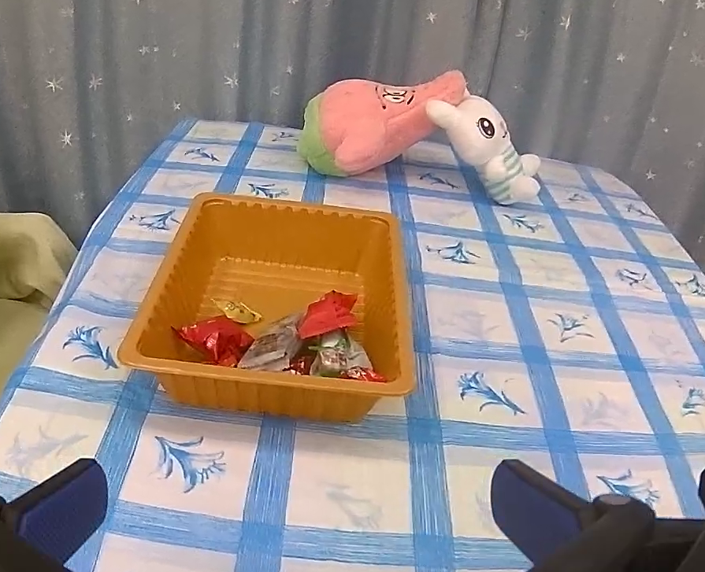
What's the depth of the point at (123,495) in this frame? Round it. It's 36 centimetres away.
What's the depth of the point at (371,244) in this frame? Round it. It's 61 centimetres away.
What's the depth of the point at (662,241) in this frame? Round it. It's 80 centimetres away.
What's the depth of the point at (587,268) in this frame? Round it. It's 70 centimetres away.
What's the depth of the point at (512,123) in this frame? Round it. It's 101 centimetres away.
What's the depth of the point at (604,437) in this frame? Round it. It's 47 centimetres away.
